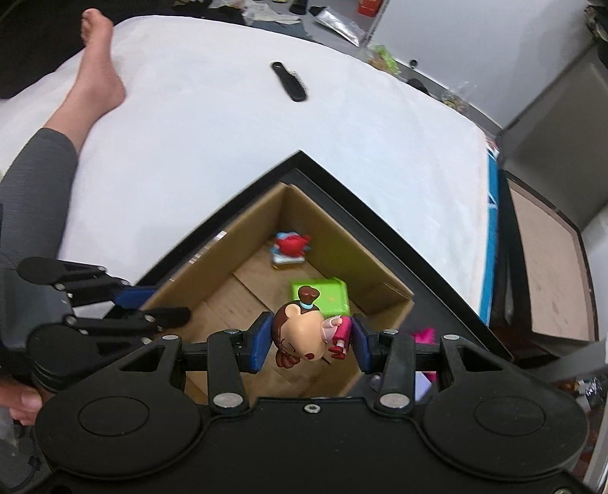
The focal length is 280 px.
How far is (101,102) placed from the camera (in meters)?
0.340

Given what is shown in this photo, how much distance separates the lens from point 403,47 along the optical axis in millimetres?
1144

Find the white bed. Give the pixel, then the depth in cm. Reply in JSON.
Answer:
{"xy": [209, 133], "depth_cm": 37.7}

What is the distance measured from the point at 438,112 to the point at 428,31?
99.1 centimetres

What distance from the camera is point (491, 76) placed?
1.043 m

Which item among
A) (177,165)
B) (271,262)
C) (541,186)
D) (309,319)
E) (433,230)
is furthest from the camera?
(541,186)

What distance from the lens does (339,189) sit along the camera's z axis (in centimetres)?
35.1

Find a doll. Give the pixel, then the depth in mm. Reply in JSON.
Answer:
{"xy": [304, 334], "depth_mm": 121}

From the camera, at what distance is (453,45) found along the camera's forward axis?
3.290 ft

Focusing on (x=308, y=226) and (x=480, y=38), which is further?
(x=480, y=38)

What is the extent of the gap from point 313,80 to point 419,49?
3.664 feet

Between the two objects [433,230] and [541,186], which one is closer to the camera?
[433,230]

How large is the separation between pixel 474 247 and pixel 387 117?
27.8 centimetres

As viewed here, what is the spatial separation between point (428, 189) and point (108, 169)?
0.494m

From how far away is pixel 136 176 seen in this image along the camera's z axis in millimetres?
327

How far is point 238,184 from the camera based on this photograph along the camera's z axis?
1.171 ft

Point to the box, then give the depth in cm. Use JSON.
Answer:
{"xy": [243, 243], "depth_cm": 26.7}

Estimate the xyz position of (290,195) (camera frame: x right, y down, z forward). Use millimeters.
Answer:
(-20, -53, 258)

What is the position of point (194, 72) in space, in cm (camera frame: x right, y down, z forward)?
(-21.9, -33.4, 41.7)

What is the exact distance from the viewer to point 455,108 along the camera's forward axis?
3.904 ft
